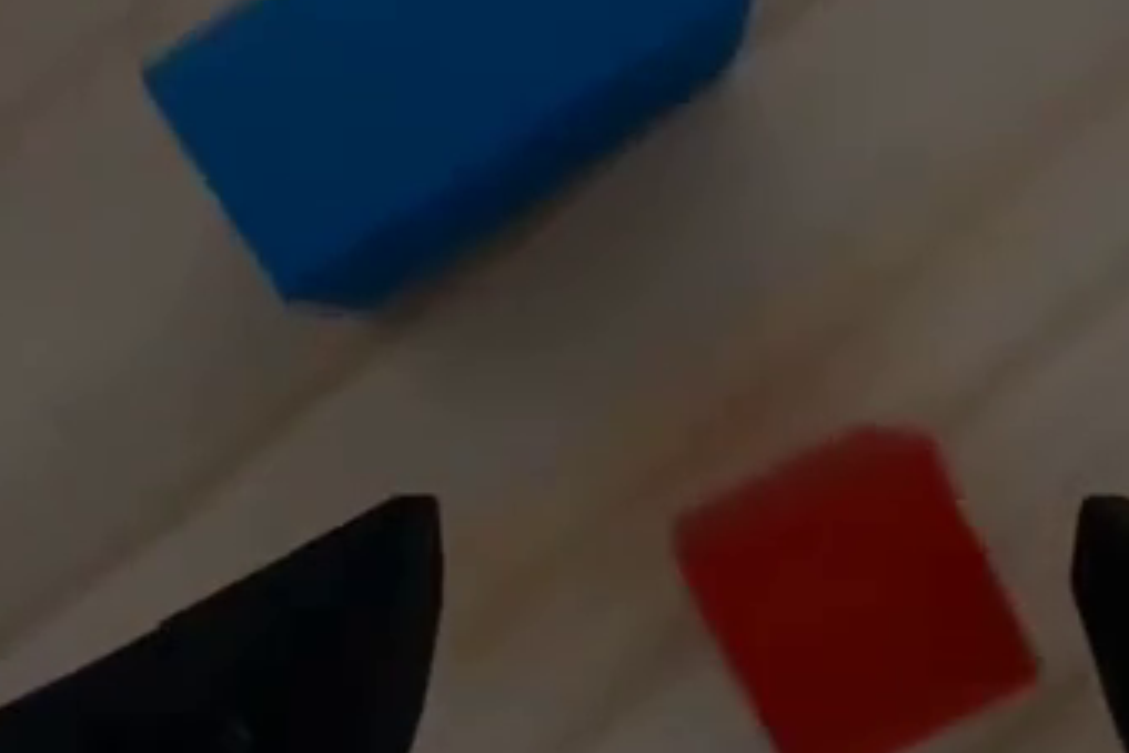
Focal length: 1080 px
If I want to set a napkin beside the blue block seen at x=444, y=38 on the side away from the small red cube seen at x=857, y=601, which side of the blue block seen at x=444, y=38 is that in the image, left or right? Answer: left
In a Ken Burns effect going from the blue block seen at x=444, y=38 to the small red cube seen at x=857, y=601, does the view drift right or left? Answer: right
